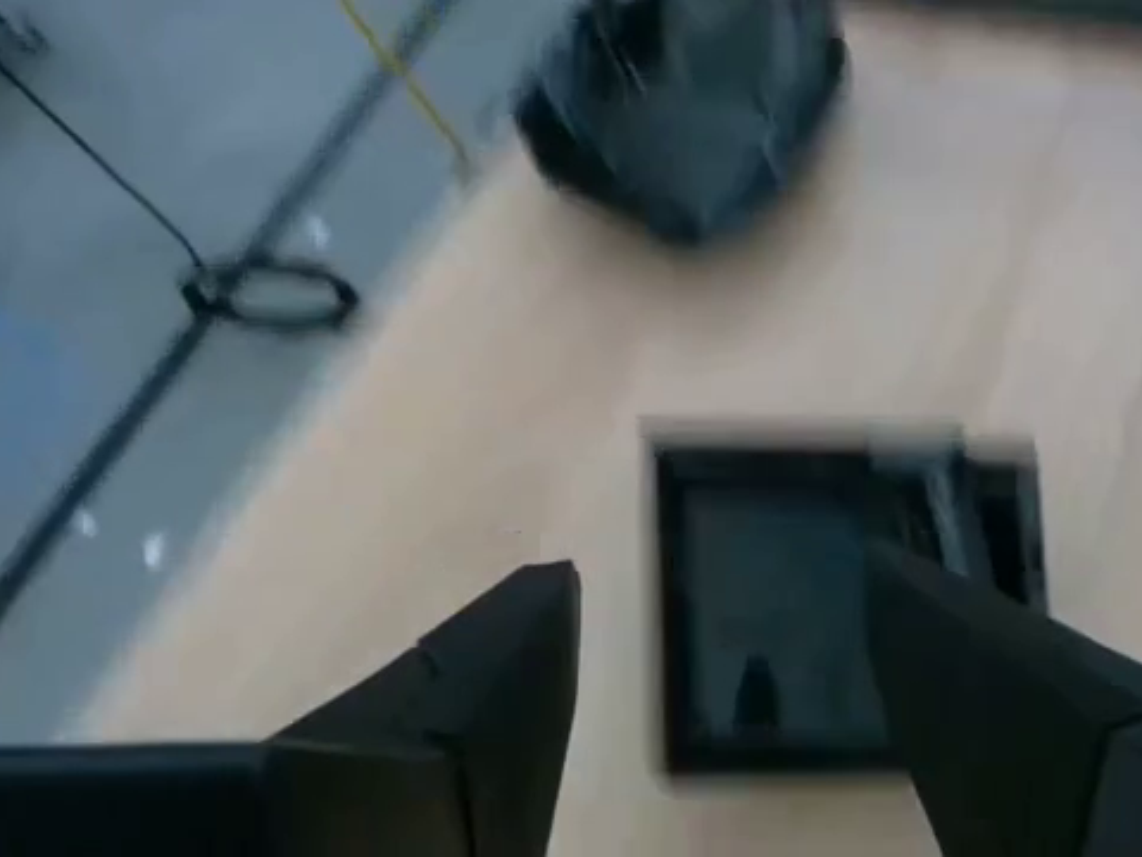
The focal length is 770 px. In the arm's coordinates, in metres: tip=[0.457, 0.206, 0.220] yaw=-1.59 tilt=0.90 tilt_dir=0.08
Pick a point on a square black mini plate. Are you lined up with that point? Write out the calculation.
Square black mini plate: at (767, 572)
Going straight down, the gripper lands at: (725, 656)
Error right in the picture ≈ 0.009 m
Error up in the picture ≈ 0.015 m
Picture right, in the arm's axes = (cos(yaw), sin(yaw)) = (cos(-1.59), sin(-1.59)) = (-0.019, -1.000)
Picture up, in the arm's axes = (-sin(yaw), cos(yaw)) = (1.000, -0.019)
Move = error right × picture right + error up × picture up = 0.009 × (-0.019, -1.000) + 0.015 × (1.000, -0.019) = (0.015, -0.009) m
Goal = tip + move = (0.457, 0.206) + (0.015, -0.009) = (0.472, 0.197) m
Length of the move = √(0.015² + (-0.009)²) = 0.017 m
Lined up (within 0.02 m)? 0.017 < 0.02, so yes
